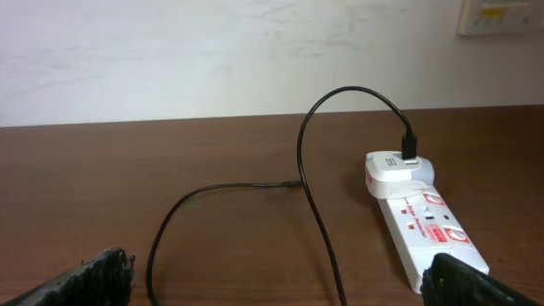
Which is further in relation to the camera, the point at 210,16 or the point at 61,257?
the point at 210,16

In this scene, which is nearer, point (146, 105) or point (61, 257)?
point (61, 257)

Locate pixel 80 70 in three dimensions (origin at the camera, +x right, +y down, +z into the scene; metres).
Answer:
(-0.354, -0.153, 0.587)

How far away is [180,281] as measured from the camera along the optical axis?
0.298 meters

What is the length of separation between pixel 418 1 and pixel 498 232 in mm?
390

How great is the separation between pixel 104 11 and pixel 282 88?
33.3 cm

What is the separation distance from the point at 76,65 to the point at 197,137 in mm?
267

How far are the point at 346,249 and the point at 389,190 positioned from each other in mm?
80

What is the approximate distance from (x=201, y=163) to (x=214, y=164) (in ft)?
0.068

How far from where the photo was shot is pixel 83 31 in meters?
0.552

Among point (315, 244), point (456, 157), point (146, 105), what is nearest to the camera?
point (315, 244)

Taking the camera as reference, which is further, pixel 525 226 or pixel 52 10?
pixel 52 10

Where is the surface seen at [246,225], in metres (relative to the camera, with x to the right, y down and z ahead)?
(-0.029, 0.082, 0.359)

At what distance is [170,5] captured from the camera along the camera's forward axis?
529mm

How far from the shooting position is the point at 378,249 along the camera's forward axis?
12.44 inches

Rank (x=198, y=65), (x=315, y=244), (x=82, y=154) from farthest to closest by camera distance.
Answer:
(x=198, y=65)
(x=82, y=154)
(x=315, y=244)

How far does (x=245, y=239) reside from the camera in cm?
33.9

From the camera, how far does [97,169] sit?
0.483 meters

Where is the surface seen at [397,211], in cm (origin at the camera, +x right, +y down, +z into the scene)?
(13.1, 6.1, 32.5)

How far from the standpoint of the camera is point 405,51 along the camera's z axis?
559 millimetres

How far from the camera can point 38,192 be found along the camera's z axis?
1.445 feet

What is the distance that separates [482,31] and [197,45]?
0.496 m

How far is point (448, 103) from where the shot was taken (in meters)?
0.607
